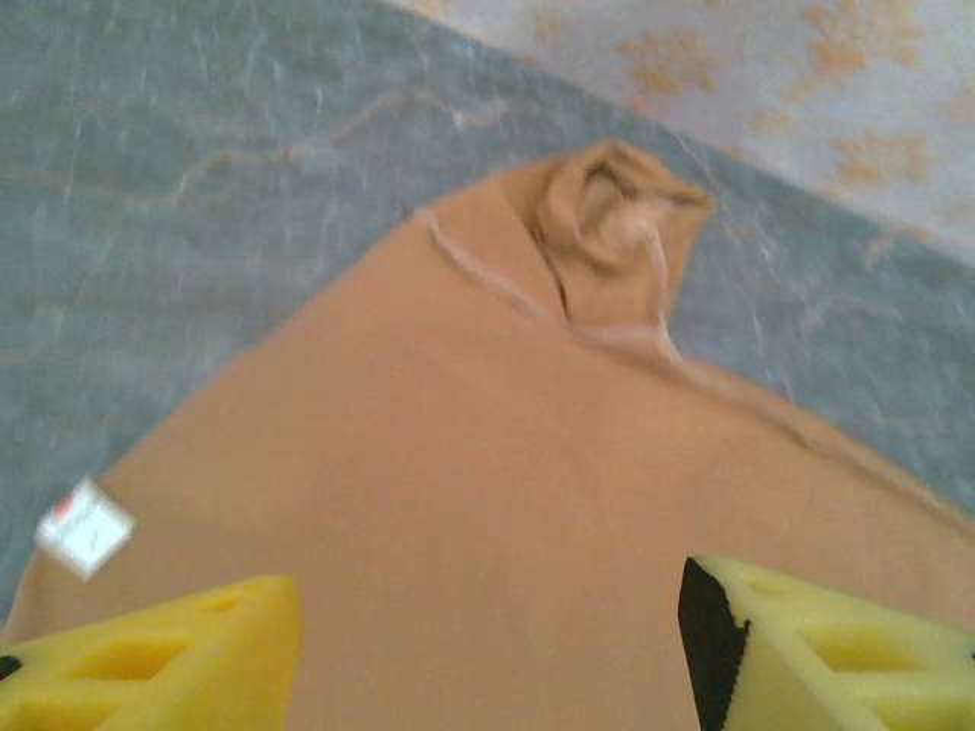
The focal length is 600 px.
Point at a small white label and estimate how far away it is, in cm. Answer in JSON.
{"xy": [83, 532], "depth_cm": 26.5}
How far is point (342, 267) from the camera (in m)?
0.313
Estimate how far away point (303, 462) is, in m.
0.290
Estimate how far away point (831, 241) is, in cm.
38.0
